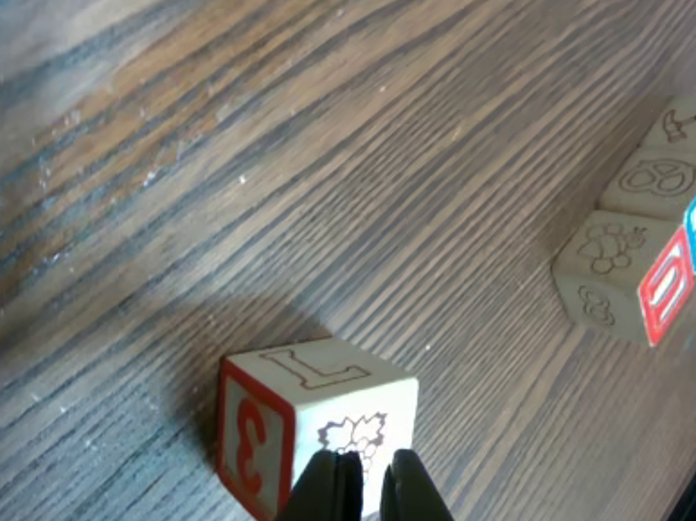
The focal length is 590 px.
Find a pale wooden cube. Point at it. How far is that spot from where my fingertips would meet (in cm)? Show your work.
Where the fingertips would meet: pixel (345, 483), depth ≈ 9.5 cm
Pale wooden cube: pixel (315, 397), depth ≈ 10.9 cm
Ahead = object depth − fingertip depth = 10.9 − 9.5 = 1.4 cm
Right of the fingertips ≈ -0.6 cm
Down from the fingertips ≈ -1.1 cm
Total distance = √(ahead² + right² + down²) = √(1.4² + (-0.6)² + (-1.1)²) = 1.9 cm
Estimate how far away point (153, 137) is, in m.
0.105
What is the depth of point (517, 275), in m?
0.185
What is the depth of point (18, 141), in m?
0.092
